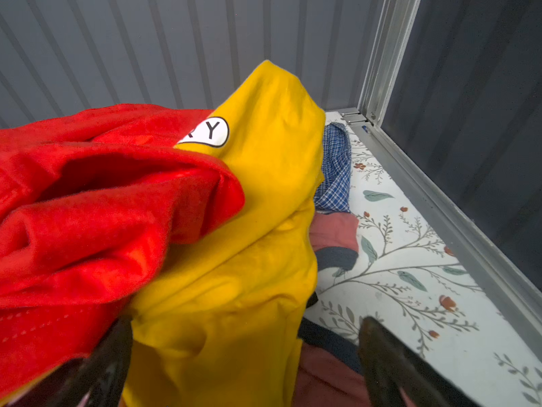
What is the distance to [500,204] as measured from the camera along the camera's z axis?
282 millimetres

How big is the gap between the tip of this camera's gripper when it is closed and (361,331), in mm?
49

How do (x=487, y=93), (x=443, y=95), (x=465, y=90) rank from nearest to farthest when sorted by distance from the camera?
1. (x=487, y=93)
2. (x=465, y=90)
3. (x=443, y=95)

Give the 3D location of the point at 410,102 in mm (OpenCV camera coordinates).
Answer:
(220, -153, 391)

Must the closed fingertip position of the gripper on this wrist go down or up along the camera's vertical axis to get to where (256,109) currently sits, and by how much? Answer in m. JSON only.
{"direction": "up", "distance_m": 0.105}

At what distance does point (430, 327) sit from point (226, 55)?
0.422m

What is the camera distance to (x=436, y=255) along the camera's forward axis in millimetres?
232

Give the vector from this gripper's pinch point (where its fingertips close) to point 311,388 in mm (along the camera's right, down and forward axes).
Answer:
(38, 67, 64)

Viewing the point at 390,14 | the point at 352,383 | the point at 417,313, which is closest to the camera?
the point at 352,383

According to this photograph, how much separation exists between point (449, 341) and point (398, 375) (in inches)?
5.70

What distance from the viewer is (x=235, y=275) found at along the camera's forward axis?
0.374ft

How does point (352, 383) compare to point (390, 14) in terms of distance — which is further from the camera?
point (390, 14)

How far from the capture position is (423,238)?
0.245 m

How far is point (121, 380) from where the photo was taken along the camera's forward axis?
7.9 cm

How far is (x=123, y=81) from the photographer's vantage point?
0.372 meters

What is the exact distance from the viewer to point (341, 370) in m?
0.163

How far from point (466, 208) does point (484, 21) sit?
0.197 meters

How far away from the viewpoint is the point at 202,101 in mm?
418

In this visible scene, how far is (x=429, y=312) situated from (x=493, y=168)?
0.189m

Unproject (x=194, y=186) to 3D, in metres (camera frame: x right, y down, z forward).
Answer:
(-0.030, -0.006, 0.086)

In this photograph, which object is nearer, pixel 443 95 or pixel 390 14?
pixel 443 95

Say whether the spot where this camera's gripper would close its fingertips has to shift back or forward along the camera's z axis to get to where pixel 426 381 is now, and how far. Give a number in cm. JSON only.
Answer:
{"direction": "back", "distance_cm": 2.6}

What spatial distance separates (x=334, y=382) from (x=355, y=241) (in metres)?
0.108

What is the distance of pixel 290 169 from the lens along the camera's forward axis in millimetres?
149

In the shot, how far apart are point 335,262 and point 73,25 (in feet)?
1.559

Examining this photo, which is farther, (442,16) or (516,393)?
(442,16)

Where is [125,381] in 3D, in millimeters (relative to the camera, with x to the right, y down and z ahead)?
(-59, 67, 87)
